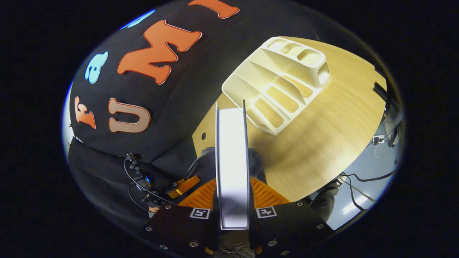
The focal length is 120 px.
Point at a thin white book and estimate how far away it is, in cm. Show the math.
Pixel: (232, 165)
Opposite edges: (216, 167), (249, 165)
Apparent span = sqrt((249 - 216)^2 + (167 - 165)^2) = 33 px
Physical span: about 3.1 cm
Depth = focal length * physical span / apparent span = 120 * 3.1 / 33 = 11.3 cm
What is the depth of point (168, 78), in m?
0.46
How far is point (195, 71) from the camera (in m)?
0.50
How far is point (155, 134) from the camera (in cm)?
69.7
